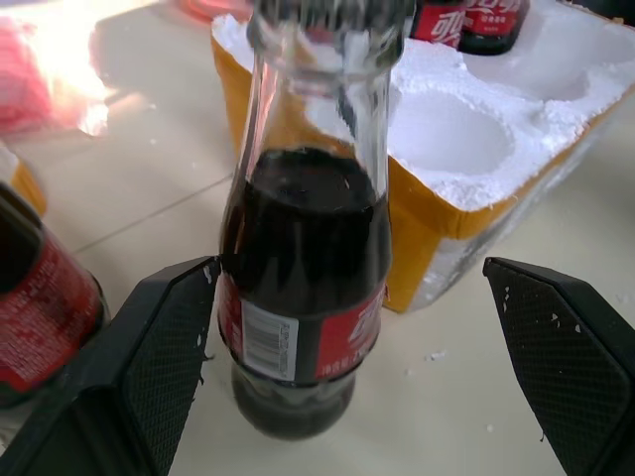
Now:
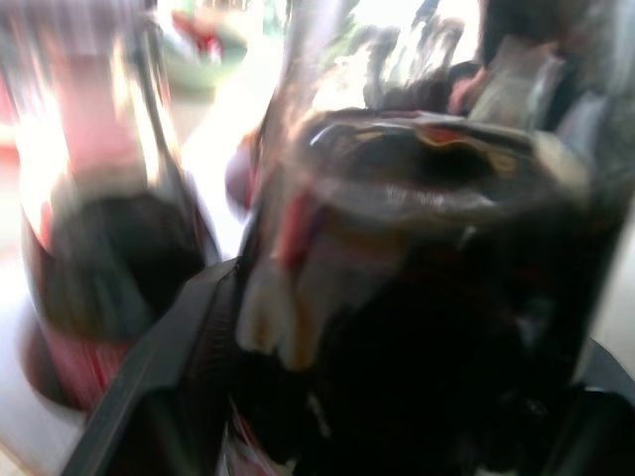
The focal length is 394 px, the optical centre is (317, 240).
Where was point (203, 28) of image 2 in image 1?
out of view
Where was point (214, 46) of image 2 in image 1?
out of view
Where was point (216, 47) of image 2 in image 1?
out of view
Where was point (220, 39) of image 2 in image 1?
out of view
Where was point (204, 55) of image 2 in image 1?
out of view
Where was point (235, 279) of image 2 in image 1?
on the gripper
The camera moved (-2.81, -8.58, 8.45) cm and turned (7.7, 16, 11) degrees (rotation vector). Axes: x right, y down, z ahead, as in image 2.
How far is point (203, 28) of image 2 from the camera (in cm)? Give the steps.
Match in image 1: out of view, so can't triangulate
Estimated depth ≈ 47.4 cm
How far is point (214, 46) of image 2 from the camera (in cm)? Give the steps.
Match in image 1: out of view, so can't triangulate
Estimated depth ≈ 47.1 cm
